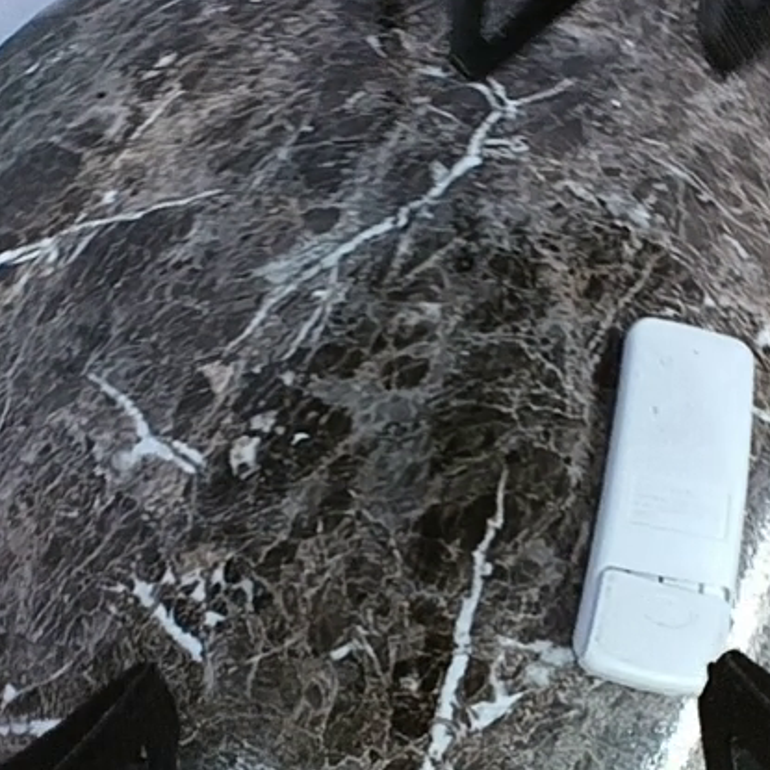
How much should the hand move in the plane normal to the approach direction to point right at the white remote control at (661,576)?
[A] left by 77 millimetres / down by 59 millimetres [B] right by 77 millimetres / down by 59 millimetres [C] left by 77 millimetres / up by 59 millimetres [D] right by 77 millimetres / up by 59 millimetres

[B] right by 77 millimetres / down by 59 millimetres

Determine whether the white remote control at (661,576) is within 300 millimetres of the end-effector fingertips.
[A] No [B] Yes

[B] Yes

